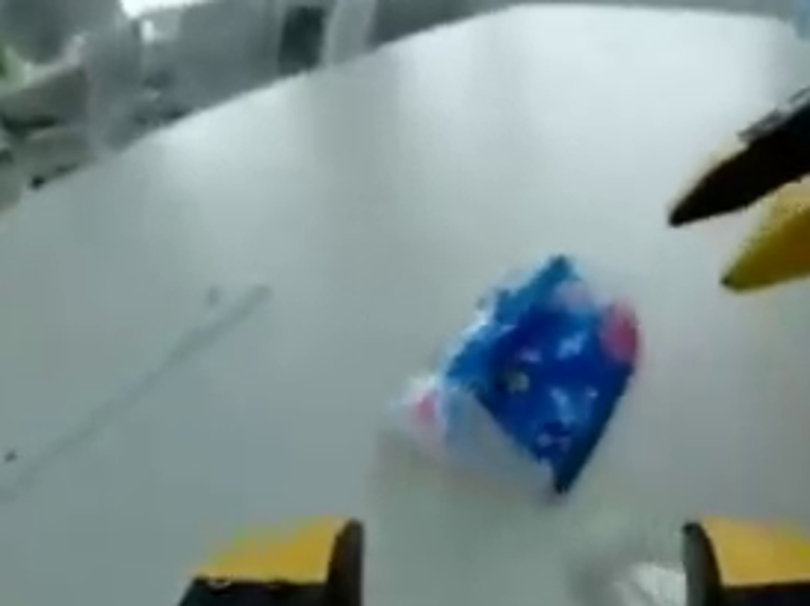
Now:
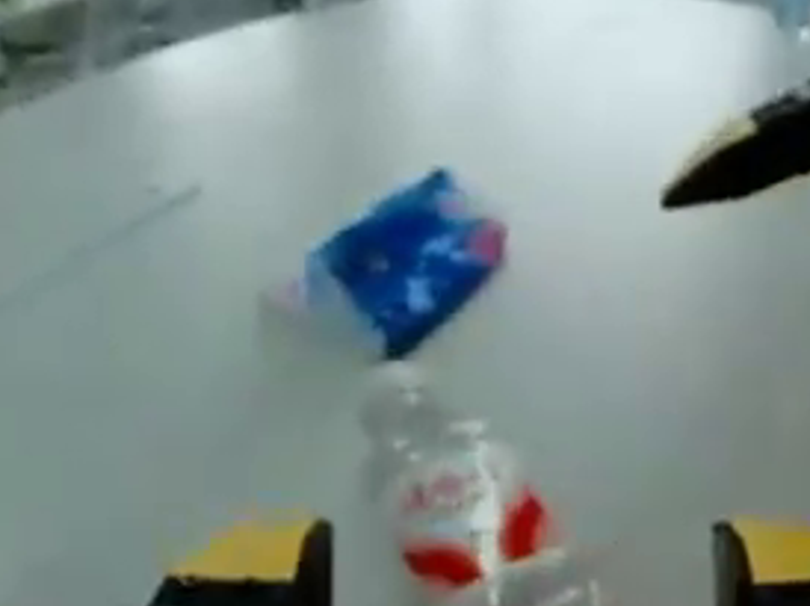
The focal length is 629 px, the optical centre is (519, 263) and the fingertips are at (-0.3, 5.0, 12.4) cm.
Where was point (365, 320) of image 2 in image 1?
[524, 453]
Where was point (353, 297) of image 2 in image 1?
[503, 426]
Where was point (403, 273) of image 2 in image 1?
[546, 386]
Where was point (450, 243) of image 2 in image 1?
[583, 341]
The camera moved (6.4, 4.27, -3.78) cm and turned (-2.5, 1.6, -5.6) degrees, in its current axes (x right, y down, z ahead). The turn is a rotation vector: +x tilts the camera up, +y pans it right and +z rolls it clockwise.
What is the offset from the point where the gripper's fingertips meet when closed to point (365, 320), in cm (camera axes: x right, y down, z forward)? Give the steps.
Match in image 1: (524, 453)
Lens distortion: small
Corrected for the turn = (524, 453) rotated by (2.5, -1.6, 5.6) degrees = (489, 422)
Parallax in x = 489 - 365 = 124 px
Pixels from centre = 489 - 519 = -30 px
Depth = (focal length · move right - pixels from centre · move ahead) / parallax = (629 · 6.4 - (-30) · (-3.78)) / 124 = (4025.6 - 113.4) / 124 = 3912.2 / 124 = 31.5 cm
Right of the camera ≈ -7.9 cm
Down from the camera ≈ 2.9 cm
Offset = (right, down, depth) - fingertips = (-7.9, 2.9, 31.5) - (-0.3, 5.0, 12.4) = (-7.6, -2.1, 19.1) cm
Would the fingertips close on that exact spot? no
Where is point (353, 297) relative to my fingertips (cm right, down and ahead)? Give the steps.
Match in image 1: (503, 426)
Lens distortion: small
Corrected for the turn = (503, 426) rotated by (2.5, -1.6, 5.6) degrees = (471, 394)
Parallax in x = 471 - 353 = 118 px
Pixels from centre = 471 - 519 = -48 px
Depth = (focal length · move right - pixels from centre · move ahead) / parallax = (629 · 6.4 - (-48) · (-3.78)) / 118 = (4025.6 - 181.44) / 118 = 3844.16 / 118 = 32.6 cm
Right of the camera ≈ -8.8 cm
Down from the camera ≈ 1.8 cm
Offset = (right, down, depth) - fingertips = (-8.8, 1.8, 32.6) - (-0.3, 5.0, 12.4) = (-8.5, -3.2, 20.2) cm
Would the fingertips close on that exact spot? no
